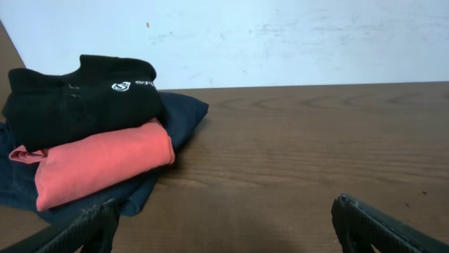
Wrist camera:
How far is the white logo near (121, 87) laterally from where the fingertips are in mm?

left: 138mm

fingertips to the black garment near (63, 108), forward component along the gripper's axis only in mm?

175mm

Is the white logo near (121, 87) still farther away than 510mm along the line the tool tip is pointing?

no

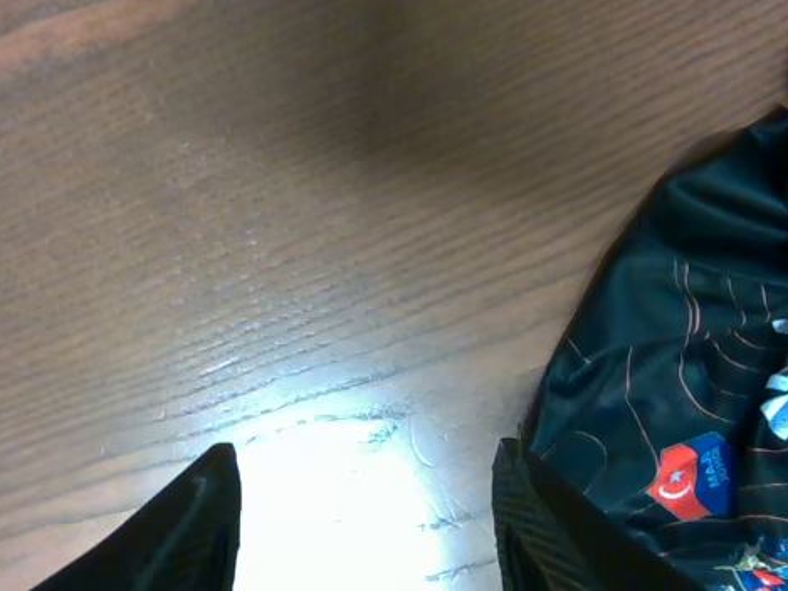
How far is the printed garment near (716, 422) laterally from where the fingertips are in mm?

right: 142mm

fingertips to the printed garment near (716, 422), forward component along the gripper's axis only in mm?

105mm

